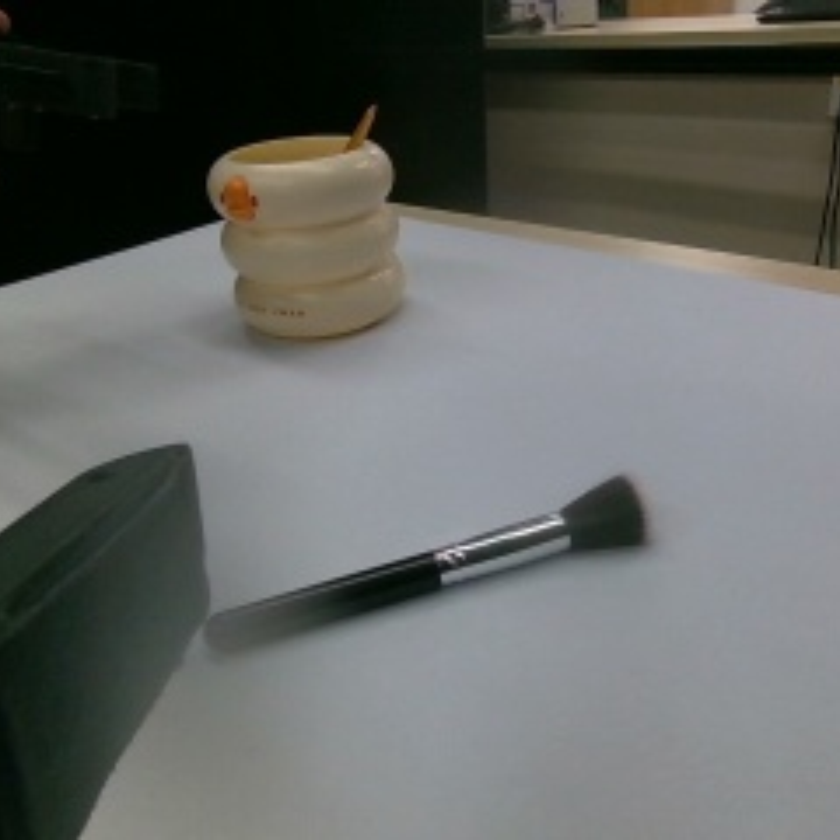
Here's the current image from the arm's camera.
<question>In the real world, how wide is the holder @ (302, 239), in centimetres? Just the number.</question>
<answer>9.5</answer>
